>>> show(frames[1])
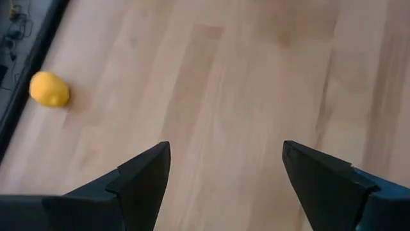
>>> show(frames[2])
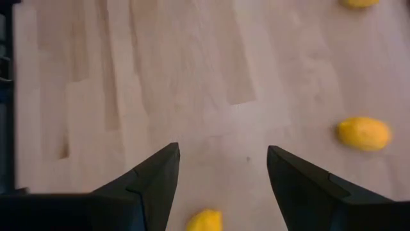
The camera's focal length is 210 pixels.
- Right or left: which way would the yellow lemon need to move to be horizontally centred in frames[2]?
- Left.
